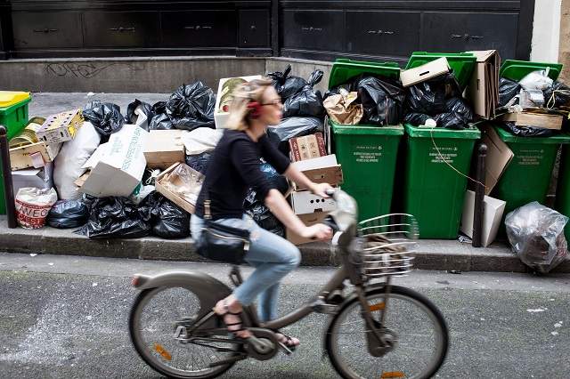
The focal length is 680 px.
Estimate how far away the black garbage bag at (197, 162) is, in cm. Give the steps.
Opposite edges: (185, 157), (210, 157)
Actual span: about 22.4 cm
Apparent span = 210 - 185 = 25 px
Distance = focal length * actual span / apparent span = 680 * 22.4 / 25 = 609.3 cm
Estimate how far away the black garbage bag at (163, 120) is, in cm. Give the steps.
Opposite edges: (149, 127), (173, 126)
Actual span: about 24.8 cm
Apparent span = sqrt((173 - 149)^2 + (127 - 126)^2) = 24 px
Distance = focal length * actual span / apparent span = 680 * 24.8 / 24 = 702.7 cm
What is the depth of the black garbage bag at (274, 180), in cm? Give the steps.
Opposite edges: (260, 165), (288, 189)
Actual span: about 31.7 cm
Apparent span = sqrt((288 - 260)^2 + (189 - 165)^2) = 37 px
Distance = focal length * actual span / apparent span = 680 * 31.7 / 37 = 582.6 cm
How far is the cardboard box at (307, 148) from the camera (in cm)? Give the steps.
Opposite edges: (289, 152), (325, 144)
Actual span: about 32.1 cm
Apparent span = sqrt((325 - 289)^2 + (152 - 144)^2) = 37 px
Distance = focal length * actual span / apparent span = 680 * 32.1 / 37 = 589.9 cm
